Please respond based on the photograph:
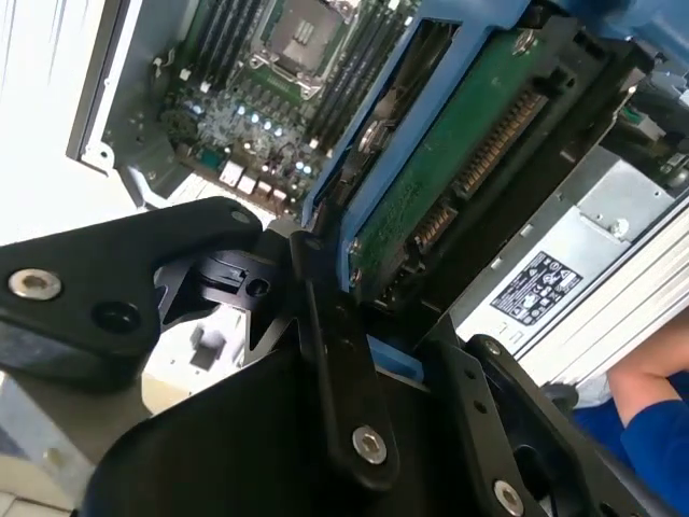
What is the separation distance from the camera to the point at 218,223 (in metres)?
0.104

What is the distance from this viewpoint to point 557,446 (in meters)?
0.092

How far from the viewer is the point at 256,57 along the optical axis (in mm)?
409

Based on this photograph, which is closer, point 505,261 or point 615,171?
point 615,171

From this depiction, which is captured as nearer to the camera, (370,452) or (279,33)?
(370,452)

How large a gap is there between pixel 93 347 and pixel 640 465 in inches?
36.92

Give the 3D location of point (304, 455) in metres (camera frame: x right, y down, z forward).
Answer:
(-0.006, 0.032, 0.068)

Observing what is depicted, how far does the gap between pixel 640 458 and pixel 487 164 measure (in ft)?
2.906

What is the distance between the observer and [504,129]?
0.092 m

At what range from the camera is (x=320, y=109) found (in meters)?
0.433

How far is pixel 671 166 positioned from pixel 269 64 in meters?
0.360

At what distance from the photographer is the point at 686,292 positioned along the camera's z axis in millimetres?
580

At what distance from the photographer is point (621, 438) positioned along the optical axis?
0.786 metres

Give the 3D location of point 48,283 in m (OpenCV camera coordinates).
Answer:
(-0.047, 0.004, 0.067)

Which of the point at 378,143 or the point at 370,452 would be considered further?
the point at 378,143

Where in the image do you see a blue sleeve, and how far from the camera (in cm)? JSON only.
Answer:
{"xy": [657, 432], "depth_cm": 73.1}

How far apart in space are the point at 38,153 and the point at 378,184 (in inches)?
20.54

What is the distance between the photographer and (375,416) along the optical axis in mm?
73
